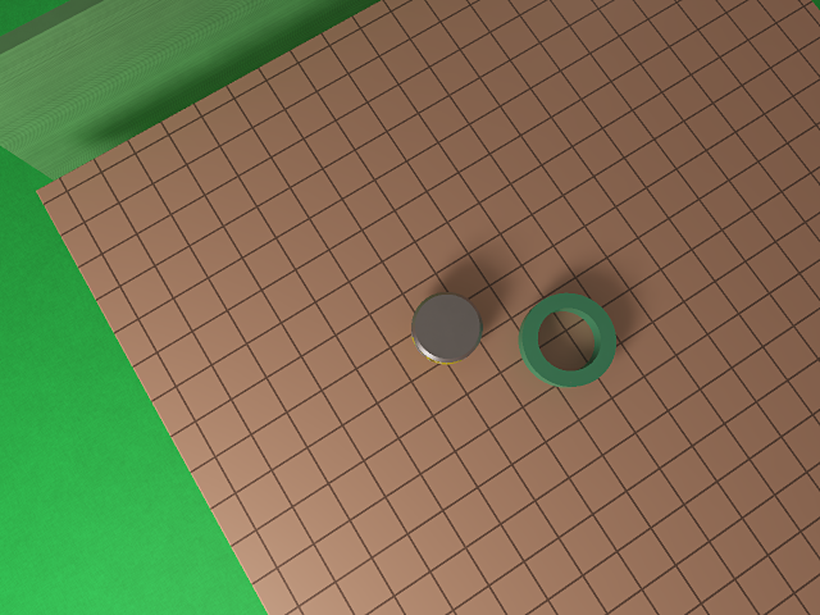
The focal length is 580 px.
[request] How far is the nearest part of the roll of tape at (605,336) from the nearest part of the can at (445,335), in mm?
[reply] 48
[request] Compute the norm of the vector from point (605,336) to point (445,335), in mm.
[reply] 193
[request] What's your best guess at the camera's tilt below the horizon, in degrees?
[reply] 80
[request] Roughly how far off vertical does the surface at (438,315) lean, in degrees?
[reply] 90
